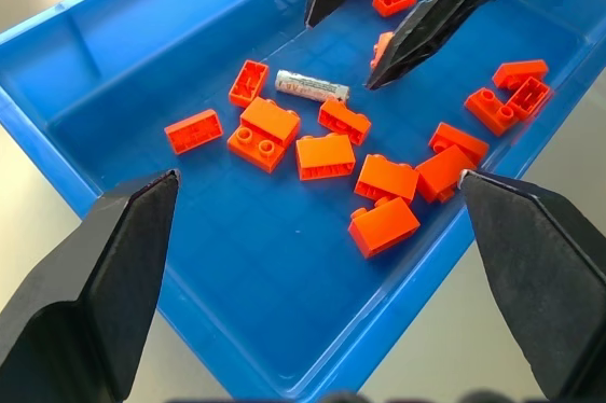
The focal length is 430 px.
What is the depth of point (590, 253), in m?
0.06
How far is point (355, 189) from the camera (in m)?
0.22
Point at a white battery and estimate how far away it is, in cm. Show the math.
Location: (292, 83)
Edge pixels: (276, 79), (348, 97)
Span in pixels = √((348 - 276)² + (97 - 79)²) = 74 px
Physical span ≈ 4.4 cm
Depth = focal length × physical span / span in pixels = 430 × 4.4 / 74 = 25.6 cm
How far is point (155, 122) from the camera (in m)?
0.24
